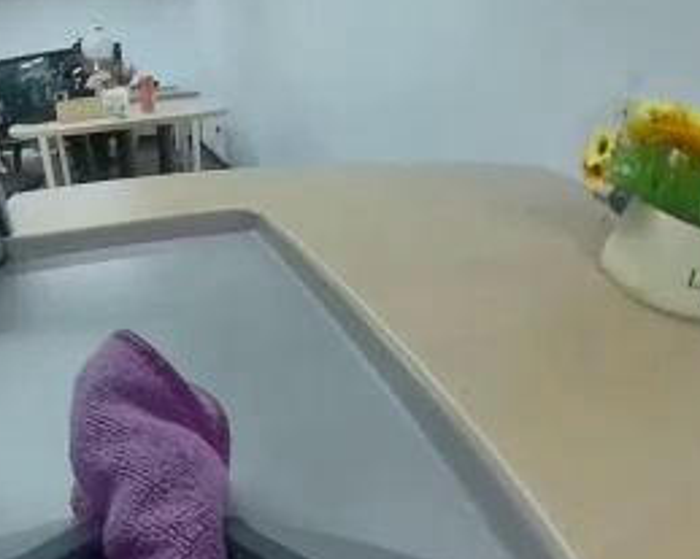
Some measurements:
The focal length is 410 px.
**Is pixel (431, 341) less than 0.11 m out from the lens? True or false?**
false

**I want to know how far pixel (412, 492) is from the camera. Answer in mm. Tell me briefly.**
The estimated depth of pixel (412, 492) from the camera is 144 mm.

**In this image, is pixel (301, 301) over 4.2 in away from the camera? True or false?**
true

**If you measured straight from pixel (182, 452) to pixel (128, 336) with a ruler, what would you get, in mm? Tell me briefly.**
The estimated distance from pixel (128, 336) to pixel (182, 452) is 36 mm.

